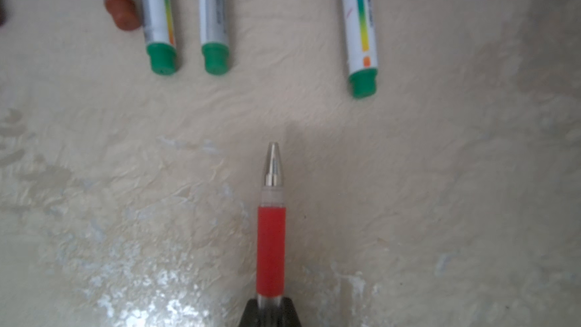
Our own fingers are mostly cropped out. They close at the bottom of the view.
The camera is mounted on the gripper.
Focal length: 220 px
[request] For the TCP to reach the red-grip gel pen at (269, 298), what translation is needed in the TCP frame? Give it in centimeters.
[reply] Left by 0.0cm, up by 1.6cm, back by 0.5cm
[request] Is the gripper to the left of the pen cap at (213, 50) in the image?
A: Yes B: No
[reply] B
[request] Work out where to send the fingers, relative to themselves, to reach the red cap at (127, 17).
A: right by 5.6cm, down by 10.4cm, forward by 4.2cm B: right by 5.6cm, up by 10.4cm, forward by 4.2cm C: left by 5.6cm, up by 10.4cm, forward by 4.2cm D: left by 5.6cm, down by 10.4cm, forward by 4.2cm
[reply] C
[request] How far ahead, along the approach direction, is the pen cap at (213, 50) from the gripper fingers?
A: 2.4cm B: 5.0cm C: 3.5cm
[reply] C
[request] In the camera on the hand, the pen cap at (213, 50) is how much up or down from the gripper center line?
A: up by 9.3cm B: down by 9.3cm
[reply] A
